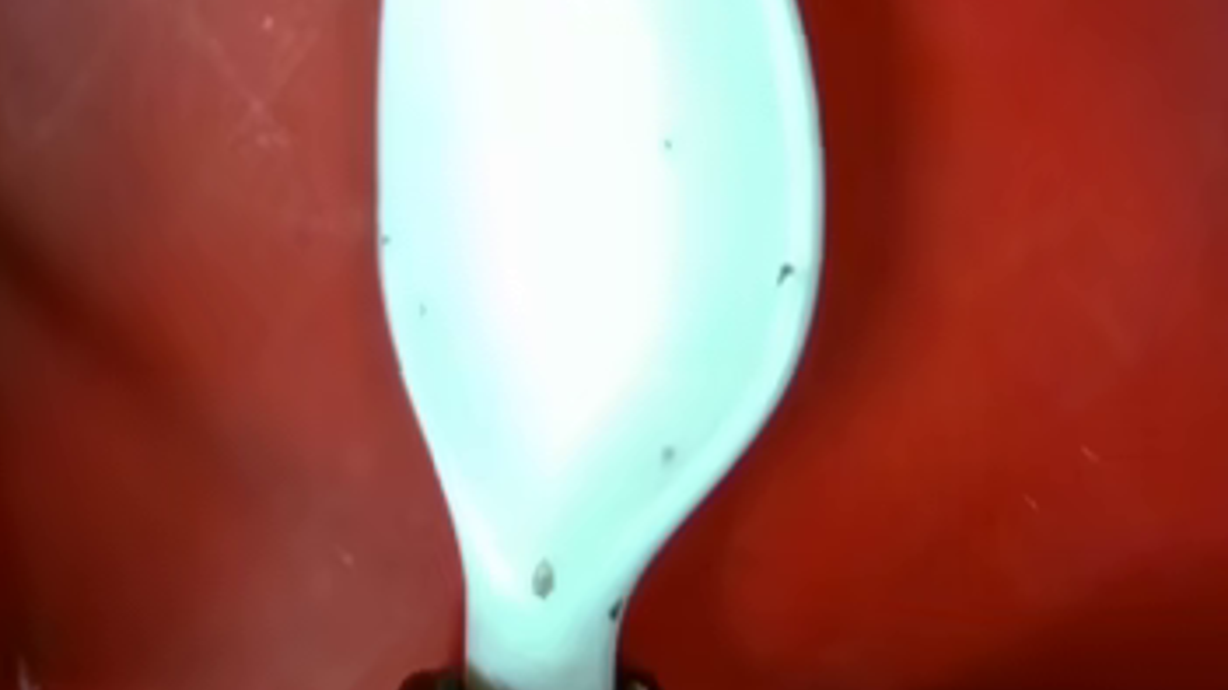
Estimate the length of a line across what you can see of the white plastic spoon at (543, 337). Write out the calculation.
Actual size ≈ 3.1 cm
Endpoints: (393, 337), (806, 337)
Size in the image = 806 - 393 = 413 px
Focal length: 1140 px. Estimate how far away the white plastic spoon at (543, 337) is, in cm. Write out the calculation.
Depth = focal length * actual size / size in the image = 1140 * 3.1 / 413 = 8.6 cm
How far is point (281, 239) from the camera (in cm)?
9.1
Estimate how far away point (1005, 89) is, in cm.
8.0
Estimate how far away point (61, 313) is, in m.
0.096
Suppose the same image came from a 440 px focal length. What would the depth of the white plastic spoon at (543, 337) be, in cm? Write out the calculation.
Depth = focal length * actual size / size in the image = 440 * 3.1 / 413 = 3.3 cm
